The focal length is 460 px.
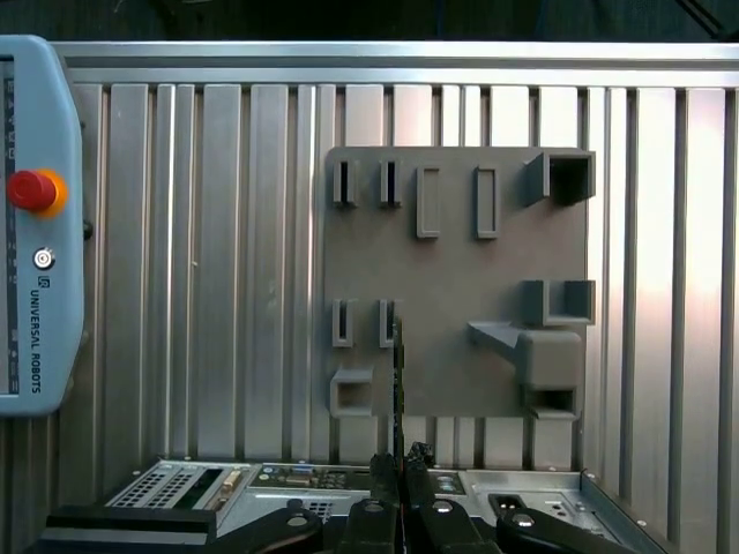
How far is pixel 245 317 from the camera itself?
377 millimetres

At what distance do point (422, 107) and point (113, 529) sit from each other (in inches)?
13.92

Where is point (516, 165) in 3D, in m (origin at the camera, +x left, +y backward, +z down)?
(-0.119, -0.365, -0.094)

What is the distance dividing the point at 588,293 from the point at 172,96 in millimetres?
364

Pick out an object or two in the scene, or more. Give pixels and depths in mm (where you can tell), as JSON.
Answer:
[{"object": "holder", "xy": [462, 287], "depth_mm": 366}, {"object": "ram", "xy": [398, 380]}, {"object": "teach pendant", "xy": [34, 232], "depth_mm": 343}]

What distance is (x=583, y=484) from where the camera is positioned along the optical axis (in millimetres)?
353

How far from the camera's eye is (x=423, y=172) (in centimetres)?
35.5

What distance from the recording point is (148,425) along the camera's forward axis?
38.0cm

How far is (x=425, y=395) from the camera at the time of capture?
0.368 meters

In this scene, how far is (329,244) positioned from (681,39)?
1278mm

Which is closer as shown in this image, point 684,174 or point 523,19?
point 684,174

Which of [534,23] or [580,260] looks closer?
[580,260]

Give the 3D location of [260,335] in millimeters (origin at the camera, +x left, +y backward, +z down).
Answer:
(88, -377, 43)

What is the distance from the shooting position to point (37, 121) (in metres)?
0.342

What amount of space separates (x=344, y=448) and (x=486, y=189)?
0.237 metres

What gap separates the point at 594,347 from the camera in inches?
14.50

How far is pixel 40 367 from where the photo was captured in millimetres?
346

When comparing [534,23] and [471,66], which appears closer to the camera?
[471,66]
